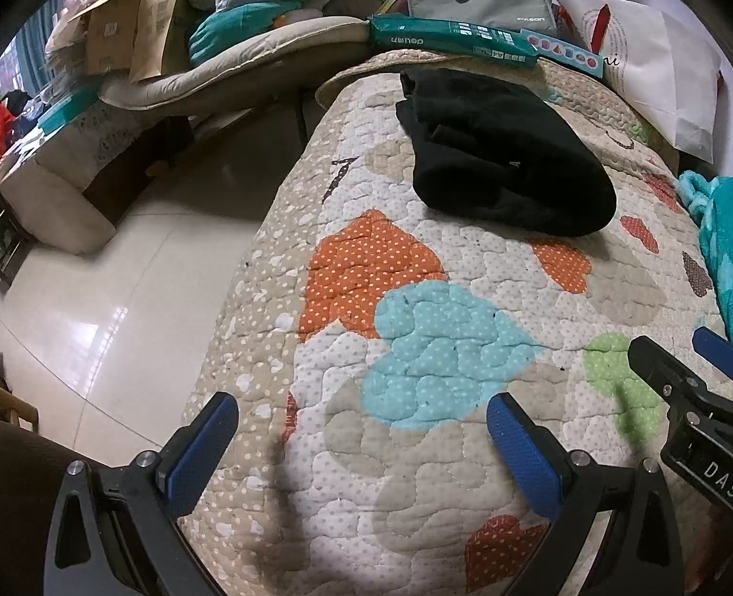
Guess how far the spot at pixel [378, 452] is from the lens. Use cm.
The depth is 12.1 cm.
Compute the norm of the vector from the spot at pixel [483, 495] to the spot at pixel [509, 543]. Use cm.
It comes to 3.2 cm.
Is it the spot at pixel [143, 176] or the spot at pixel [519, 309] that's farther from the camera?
The spot at pixel [143, 176].
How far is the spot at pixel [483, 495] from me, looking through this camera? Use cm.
10.5 cm from the camera.
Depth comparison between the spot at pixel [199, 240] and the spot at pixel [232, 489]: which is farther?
The spot at pixel [199, 240] is further away.
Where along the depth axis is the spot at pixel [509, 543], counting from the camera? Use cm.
Roughly 9.0 cm.
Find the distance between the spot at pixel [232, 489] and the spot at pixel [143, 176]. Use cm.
They're about 115.2 cm apart.
